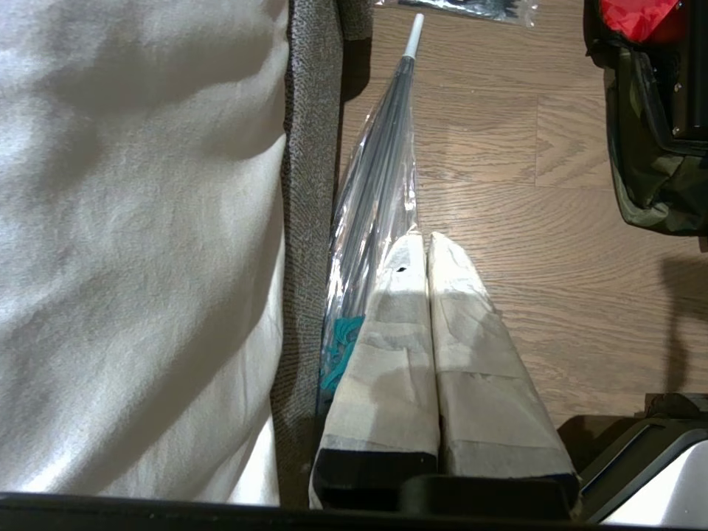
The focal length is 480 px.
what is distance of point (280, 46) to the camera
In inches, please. 11.4 inches or so.
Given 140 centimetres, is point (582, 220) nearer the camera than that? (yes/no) yes
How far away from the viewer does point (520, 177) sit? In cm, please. 63.9 centimetres or so.
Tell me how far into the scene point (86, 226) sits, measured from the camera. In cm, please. 13.2 centimetres, roughly.
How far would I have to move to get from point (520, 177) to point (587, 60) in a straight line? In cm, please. roughly 19.3 centimetres
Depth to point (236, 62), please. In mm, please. Roughly 220 millimetres.
